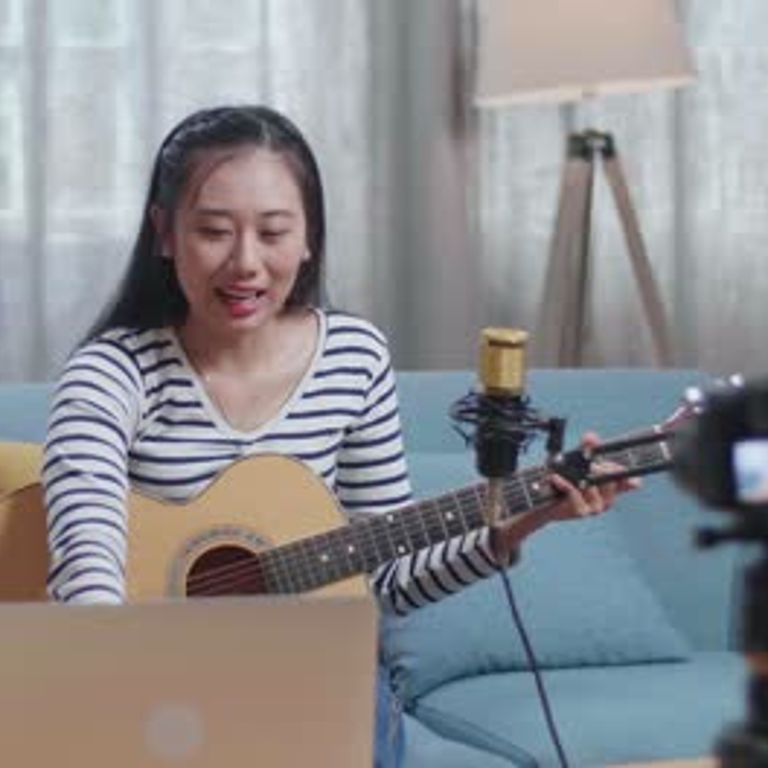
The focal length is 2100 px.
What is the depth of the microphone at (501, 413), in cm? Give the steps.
Edges: (510, 327), (491, 522)
True size parallel to the image plane ≈ 13.3 cm
Size in the image = √((510 - 491)² + (522 - 327)²) = 196 px
Distance from the camera = focal length · true size / size in the image = 2100 · 13.3 / 196 = 142.5 cm
